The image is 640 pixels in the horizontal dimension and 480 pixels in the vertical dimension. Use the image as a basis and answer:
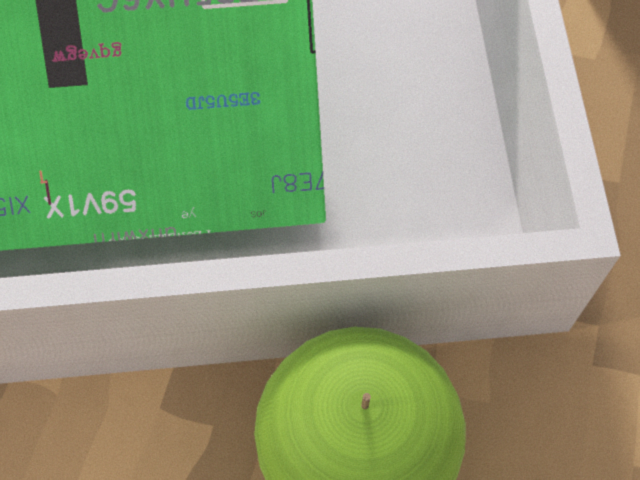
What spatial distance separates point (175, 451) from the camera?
1.298 ft

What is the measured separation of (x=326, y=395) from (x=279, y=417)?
0.73 inches

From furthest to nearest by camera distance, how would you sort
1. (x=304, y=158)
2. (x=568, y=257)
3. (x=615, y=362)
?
(x=615, y=362) → (x=304, y=158) → (x=568, y=257)

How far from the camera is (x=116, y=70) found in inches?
14.19

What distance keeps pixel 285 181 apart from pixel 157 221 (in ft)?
0.161

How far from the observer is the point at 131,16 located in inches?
13.96

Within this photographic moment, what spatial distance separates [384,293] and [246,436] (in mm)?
85

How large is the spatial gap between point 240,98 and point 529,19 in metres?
0.117

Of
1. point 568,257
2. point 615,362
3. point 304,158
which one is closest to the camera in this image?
point 568,257

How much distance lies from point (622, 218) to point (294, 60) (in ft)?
0.545

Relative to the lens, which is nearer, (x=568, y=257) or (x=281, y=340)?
(x=568, y=257)

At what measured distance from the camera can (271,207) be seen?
0.382 m

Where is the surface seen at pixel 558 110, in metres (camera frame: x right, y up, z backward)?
(0.086, 0.047, -0.374)

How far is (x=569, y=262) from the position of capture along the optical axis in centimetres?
35.1

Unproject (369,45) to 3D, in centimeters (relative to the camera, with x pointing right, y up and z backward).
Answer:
(2.3, 8.9, -47.2)

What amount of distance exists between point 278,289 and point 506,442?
11.8cm

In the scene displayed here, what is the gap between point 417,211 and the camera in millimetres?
437

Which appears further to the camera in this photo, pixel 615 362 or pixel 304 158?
pixel 615 362

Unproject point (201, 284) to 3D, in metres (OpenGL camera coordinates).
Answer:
(-0.039, -0.015, -0.344)

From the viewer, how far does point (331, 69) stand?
466mm

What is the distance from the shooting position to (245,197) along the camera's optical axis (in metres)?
0.380

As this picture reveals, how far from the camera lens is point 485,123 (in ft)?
1.495

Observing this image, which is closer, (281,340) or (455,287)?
(455,287)
